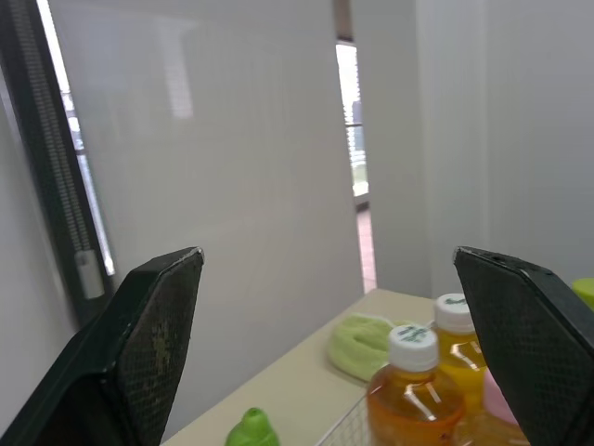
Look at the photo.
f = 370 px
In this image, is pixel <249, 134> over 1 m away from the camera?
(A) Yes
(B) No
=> B
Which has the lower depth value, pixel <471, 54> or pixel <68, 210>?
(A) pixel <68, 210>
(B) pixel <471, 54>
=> A
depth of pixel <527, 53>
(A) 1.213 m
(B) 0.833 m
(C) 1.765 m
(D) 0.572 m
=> B
